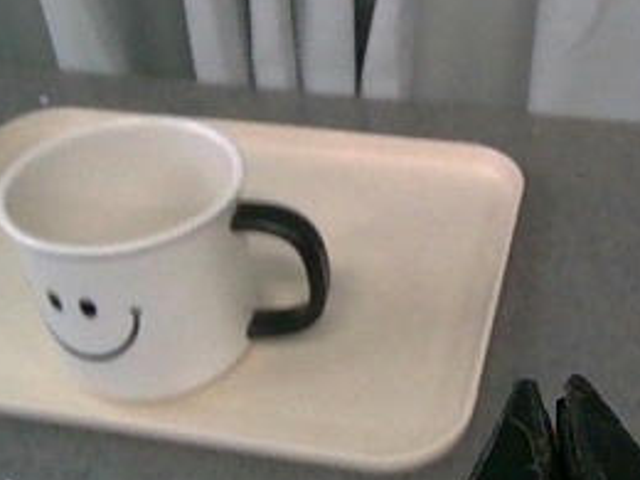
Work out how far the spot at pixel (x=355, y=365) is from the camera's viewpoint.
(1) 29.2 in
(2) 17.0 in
(2) 17.0 in
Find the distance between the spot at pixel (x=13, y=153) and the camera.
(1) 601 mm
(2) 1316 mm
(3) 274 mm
(1) 601 mm
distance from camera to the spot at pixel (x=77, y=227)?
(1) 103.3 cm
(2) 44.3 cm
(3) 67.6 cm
(2) 44.3 cm
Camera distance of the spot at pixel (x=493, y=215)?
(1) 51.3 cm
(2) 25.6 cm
(1) 51.3 cm
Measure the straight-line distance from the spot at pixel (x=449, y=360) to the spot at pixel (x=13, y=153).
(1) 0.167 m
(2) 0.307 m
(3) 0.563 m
(2) 0.307 m
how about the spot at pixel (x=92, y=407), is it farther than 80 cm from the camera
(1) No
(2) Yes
(1) No
